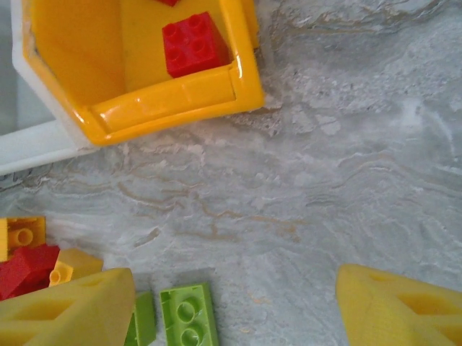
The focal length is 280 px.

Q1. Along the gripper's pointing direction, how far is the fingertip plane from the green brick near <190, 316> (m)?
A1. About 0.055 m

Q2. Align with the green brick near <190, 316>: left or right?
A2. Left

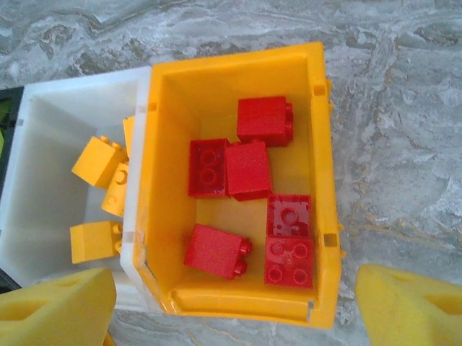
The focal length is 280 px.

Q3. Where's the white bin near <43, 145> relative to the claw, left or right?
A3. Left

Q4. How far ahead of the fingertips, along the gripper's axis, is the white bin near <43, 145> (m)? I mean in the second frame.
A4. About 0.158 m

